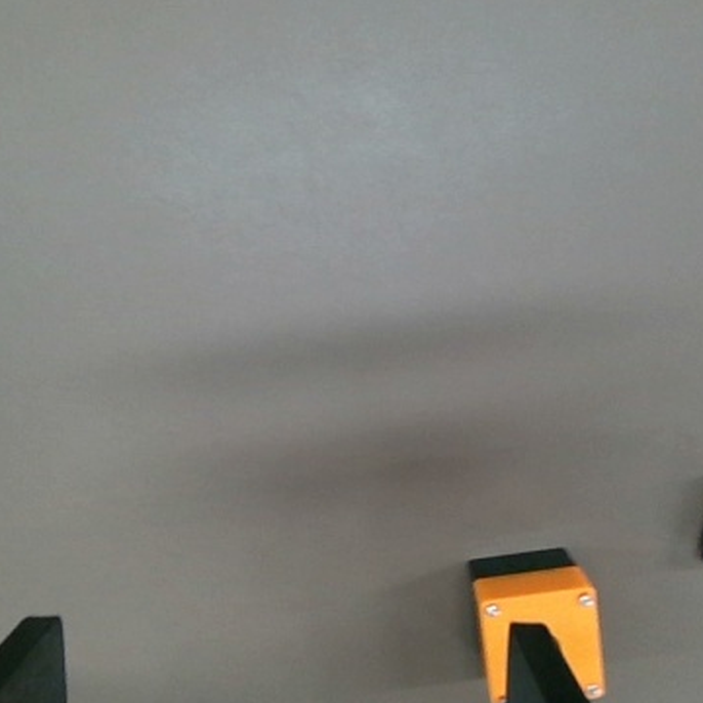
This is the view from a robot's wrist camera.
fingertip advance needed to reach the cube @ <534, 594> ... 301 mm
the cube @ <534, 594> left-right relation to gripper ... Right
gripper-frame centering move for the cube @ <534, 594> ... 135 mm right, then 121 mm down
